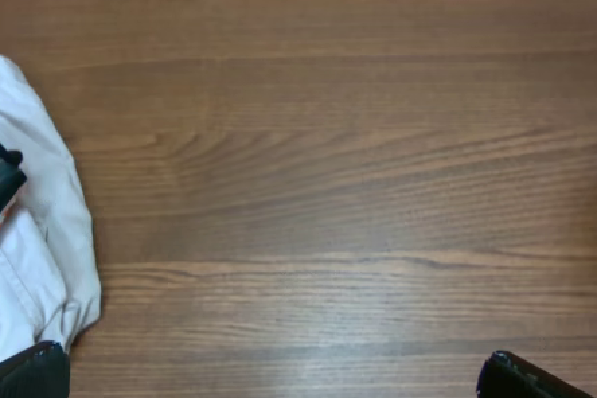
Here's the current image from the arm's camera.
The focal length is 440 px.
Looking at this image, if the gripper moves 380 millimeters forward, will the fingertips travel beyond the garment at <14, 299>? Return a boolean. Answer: True
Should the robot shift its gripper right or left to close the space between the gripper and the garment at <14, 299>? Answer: Left.
